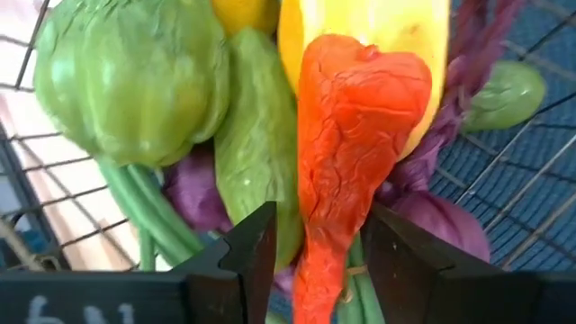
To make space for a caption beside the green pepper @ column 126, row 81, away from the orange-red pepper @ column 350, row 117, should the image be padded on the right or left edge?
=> left
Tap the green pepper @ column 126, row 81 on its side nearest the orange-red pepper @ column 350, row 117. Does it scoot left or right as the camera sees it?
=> left
